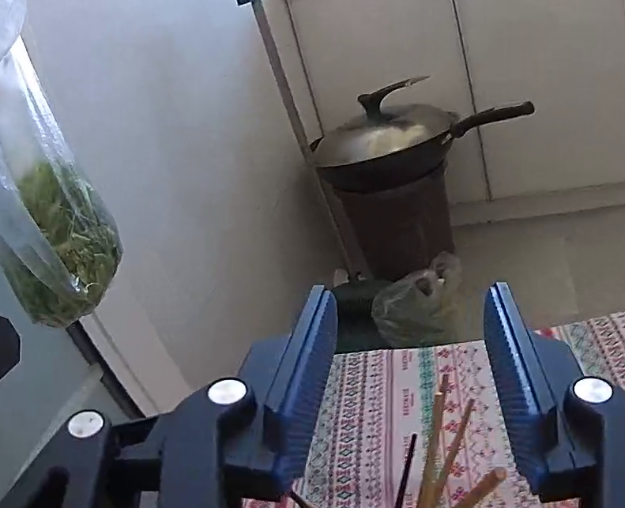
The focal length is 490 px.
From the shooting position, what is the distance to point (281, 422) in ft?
0.269

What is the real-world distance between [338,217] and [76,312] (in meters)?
0.917

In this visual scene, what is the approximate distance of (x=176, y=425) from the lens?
0.251ft

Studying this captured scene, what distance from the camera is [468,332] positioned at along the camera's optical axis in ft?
3.166

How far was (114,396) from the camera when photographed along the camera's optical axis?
0.460 m

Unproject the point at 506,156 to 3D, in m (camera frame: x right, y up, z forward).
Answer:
(0.480, 0.239, 1.122)

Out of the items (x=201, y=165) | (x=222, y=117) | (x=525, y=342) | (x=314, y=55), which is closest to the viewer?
(x=525, y=342)

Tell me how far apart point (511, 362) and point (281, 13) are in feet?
3.801

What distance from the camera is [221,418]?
0.257ft

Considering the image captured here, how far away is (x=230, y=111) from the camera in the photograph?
0.884 m

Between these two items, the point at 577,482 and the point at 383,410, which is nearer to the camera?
the point at 577,482

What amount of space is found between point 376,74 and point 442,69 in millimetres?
164

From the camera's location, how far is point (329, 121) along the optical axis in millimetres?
1229

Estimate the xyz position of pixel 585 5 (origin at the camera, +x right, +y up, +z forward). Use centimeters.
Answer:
(59.0, 54.5, 84.8)

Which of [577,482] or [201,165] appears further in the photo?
[201,165]

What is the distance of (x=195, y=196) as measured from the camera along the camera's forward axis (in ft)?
2.566

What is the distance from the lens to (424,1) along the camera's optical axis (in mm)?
978

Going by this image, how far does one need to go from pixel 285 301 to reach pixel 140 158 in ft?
1.565

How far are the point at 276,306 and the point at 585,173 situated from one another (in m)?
0.819

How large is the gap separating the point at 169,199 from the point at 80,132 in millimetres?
197

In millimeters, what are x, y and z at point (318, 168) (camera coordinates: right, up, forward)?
(11, 170, 966)

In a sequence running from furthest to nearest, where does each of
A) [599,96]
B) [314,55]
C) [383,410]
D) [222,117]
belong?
[314,55]
[599,96]
[222,117]
[383,410]

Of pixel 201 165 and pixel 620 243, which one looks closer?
pixel 201 165
